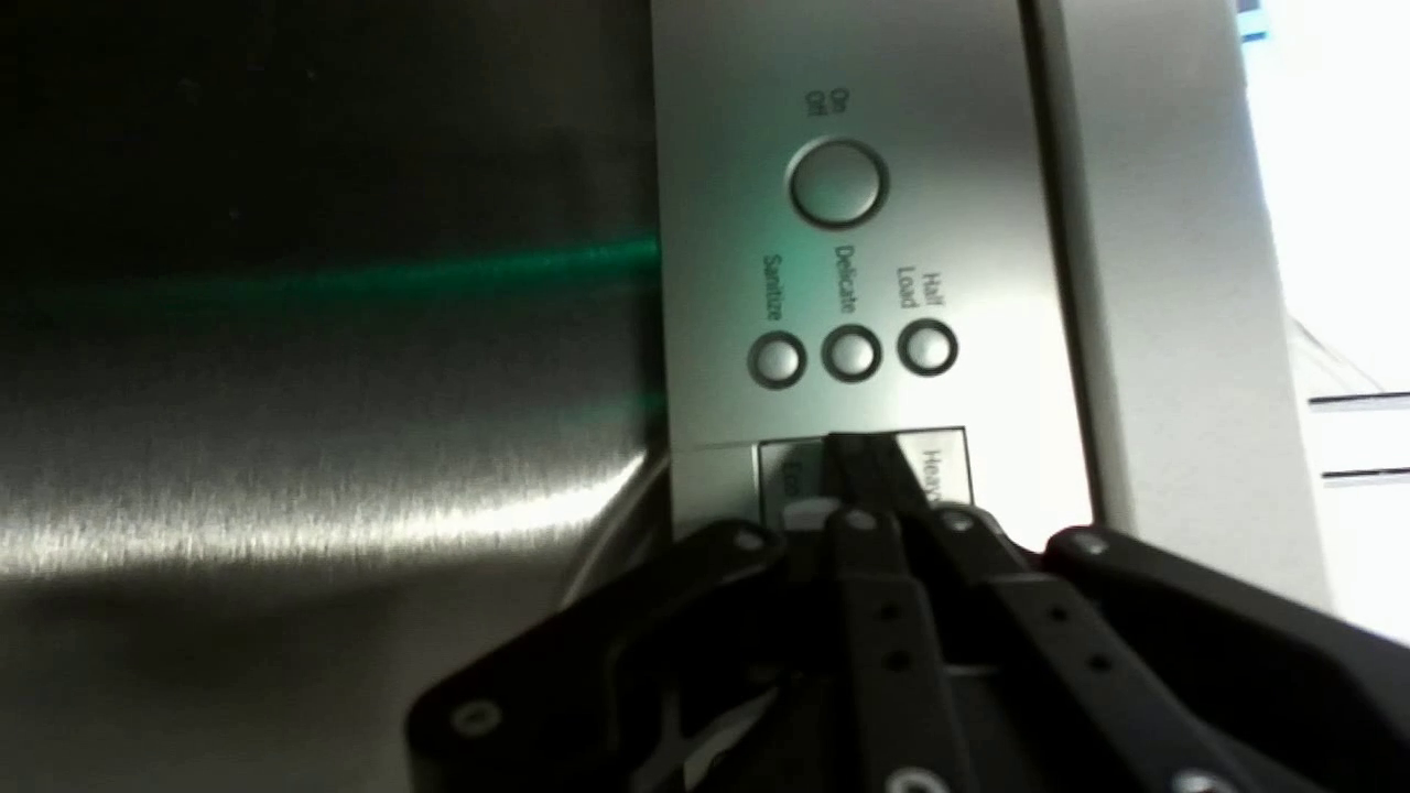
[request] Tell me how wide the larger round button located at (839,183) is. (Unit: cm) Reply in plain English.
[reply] The width across the larger round button located at (839,183) works out to 2.1 cm.
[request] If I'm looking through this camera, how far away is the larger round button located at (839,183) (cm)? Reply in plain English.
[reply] From where the picture was taken, the larger round button located at (839,183) is about 18.9 cm away.
